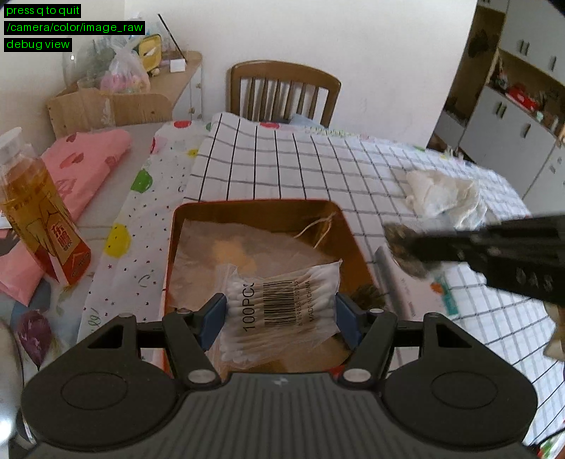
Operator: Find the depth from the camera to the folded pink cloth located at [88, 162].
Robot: Roughly 35.6 cm.
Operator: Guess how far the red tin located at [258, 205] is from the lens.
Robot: That's 28.7 cm.
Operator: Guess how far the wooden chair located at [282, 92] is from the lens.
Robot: Looks like 103.0 cm.
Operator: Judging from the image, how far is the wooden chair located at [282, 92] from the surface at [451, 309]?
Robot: My estimate is 106.5 cm.
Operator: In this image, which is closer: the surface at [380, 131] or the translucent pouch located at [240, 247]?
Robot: The translucent pouch located at [240, 247] is closest.
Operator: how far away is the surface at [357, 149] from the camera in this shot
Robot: About 52.2 cm from the camera.
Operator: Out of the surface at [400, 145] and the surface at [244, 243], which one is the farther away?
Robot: The surface at [400, 145] is the farther one.
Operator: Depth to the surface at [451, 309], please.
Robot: 26.2 cm, roughly.
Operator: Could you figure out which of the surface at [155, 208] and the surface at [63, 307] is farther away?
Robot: That's the surface at [155, 208].
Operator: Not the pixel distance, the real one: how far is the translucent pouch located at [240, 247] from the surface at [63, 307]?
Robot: Roughly 22.6 cm.
